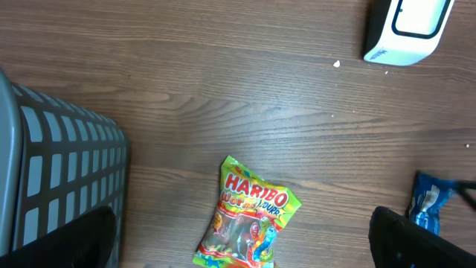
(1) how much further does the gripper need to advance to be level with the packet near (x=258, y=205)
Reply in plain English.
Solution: 21.8 cm in the pointing direction.
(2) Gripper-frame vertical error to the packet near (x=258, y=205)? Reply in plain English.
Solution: It's 19.0 cm down in the gripper's frame.
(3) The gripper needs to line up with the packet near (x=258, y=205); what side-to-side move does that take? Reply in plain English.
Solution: It comes to 2.9 cm right.
